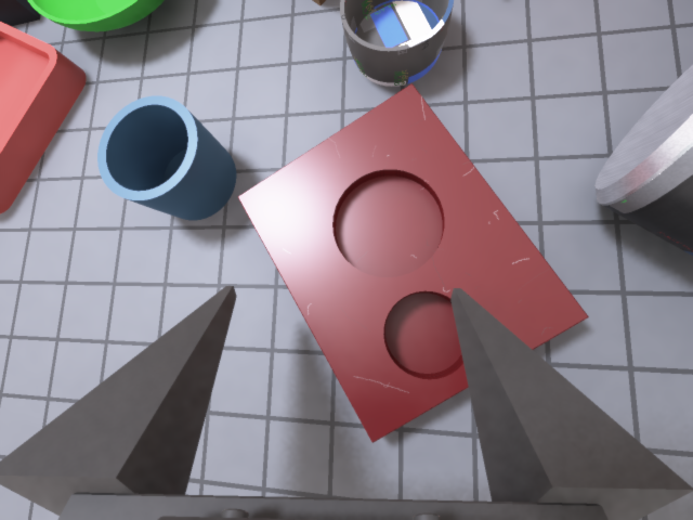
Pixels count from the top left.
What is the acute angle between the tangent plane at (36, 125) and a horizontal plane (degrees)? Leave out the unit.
90
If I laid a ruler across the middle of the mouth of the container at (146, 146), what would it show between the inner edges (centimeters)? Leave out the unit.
4.0
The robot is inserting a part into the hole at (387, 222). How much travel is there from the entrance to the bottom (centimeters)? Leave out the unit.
0.7
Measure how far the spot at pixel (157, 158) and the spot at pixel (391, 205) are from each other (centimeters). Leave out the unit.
12.5
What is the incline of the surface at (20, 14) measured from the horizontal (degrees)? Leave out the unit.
90
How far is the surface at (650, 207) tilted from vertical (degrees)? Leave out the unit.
6
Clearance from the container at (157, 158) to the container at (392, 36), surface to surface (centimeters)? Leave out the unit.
7.8
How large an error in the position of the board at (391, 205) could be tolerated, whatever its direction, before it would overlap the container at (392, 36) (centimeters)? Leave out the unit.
0.9
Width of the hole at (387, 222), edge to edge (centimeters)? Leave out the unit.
4.8
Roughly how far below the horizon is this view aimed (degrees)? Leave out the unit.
77
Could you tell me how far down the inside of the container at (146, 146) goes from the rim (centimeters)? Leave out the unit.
3.5
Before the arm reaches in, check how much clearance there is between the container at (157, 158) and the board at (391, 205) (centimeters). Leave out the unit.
1.3
